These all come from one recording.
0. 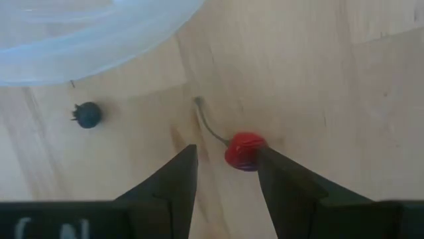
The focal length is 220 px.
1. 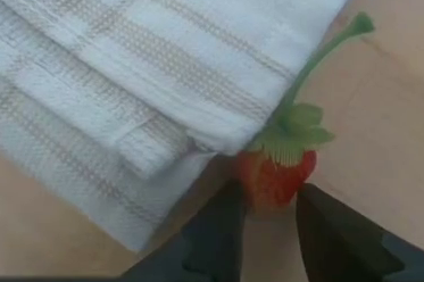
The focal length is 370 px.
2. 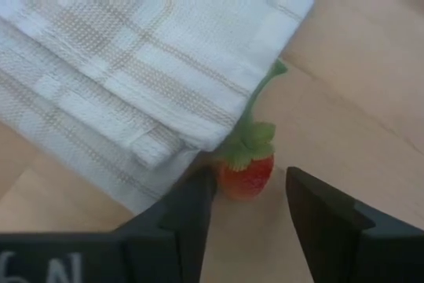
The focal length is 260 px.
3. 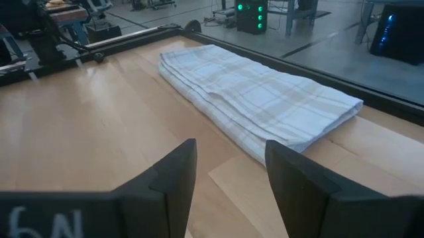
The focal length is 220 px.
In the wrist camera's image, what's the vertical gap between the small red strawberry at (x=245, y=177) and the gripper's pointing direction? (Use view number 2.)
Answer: 0.8 cm up
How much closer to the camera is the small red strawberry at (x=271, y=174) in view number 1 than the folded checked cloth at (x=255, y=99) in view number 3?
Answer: 20.3 cm
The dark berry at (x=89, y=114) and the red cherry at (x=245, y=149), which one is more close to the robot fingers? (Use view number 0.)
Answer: the red cherry
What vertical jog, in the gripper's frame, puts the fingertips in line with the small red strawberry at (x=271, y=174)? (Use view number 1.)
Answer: 1.1 cm up
